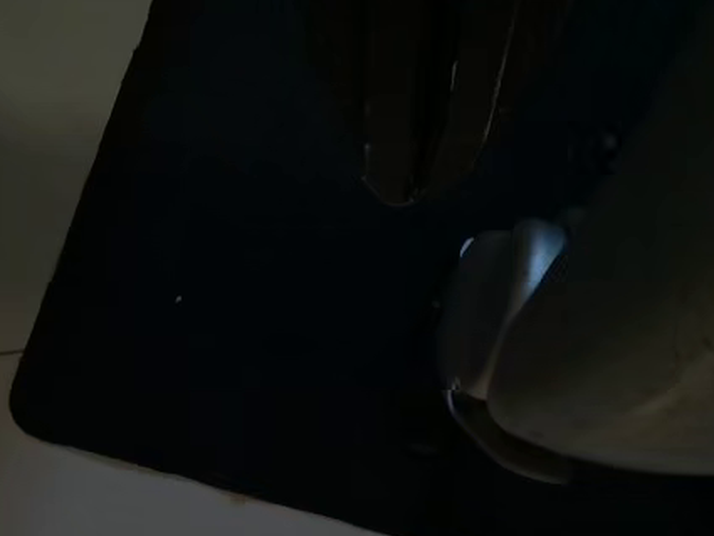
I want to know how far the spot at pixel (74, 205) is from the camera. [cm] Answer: 77.6 cm
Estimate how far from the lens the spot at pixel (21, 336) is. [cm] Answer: 74.9 cm
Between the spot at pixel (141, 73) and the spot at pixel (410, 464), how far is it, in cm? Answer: 55.3 cm
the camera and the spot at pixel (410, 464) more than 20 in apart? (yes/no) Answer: yes
